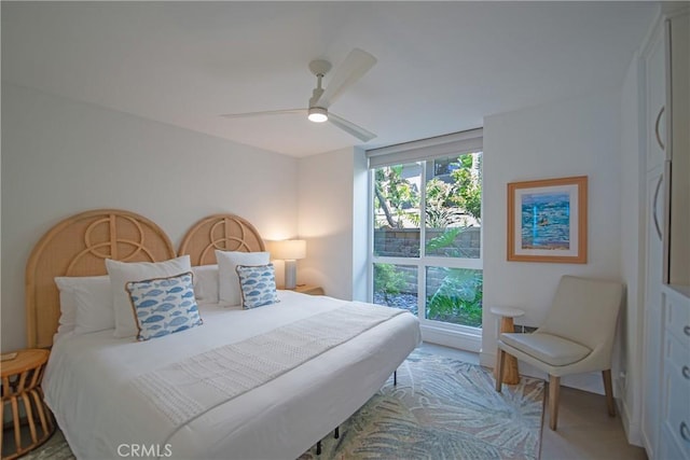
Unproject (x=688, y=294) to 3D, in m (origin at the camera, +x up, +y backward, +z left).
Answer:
(-0.28, -1.30, -1.47)

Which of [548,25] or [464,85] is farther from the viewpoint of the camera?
[464,85]

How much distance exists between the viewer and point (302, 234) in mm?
4430

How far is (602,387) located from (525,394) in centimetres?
62

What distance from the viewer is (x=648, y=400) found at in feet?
5.64

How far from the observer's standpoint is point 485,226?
3047mm

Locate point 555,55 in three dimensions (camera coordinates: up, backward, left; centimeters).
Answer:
(110, -190, -132)

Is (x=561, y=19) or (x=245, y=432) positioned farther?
(x=561, y=19)

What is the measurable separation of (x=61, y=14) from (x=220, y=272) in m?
2.13

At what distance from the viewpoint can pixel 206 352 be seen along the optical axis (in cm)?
175

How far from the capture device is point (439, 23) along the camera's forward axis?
5.21 ft

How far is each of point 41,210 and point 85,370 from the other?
142 cm

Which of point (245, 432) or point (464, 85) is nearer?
point (245, 432)

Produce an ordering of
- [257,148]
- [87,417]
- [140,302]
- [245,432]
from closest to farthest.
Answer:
1. [245,432]
2. [87,417]
3. [140,302]
4. [257,148]

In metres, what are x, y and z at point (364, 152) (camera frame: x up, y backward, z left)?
(1.05, -4.10, -0.27)

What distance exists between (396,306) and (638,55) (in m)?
3.24

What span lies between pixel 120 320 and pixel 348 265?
247cm

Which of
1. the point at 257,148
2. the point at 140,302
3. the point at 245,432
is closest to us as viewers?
the point at 245,432

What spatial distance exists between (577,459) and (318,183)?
3623 mm

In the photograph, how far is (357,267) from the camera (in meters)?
4.00

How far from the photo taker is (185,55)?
1867 millimetres

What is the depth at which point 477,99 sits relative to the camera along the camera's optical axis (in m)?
2.54

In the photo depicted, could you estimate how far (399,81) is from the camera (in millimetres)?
2203
